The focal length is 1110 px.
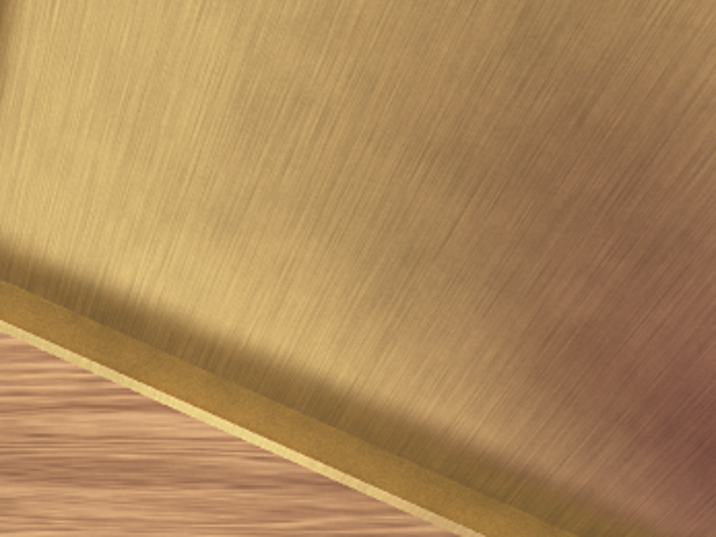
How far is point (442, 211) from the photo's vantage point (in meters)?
0.25

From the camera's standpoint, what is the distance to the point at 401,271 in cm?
26.7

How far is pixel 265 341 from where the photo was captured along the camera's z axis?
0.952 feet

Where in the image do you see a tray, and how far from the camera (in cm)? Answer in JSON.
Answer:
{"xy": [545, 114], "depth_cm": 23.4}

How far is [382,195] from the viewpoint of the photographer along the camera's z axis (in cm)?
25.4

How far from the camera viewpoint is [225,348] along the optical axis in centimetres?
29.5

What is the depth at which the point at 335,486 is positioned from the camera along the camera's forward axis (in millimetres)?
324

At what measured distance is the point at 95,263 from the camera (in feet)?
0.94

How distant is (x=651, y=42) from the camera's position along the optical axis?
22.0 cm
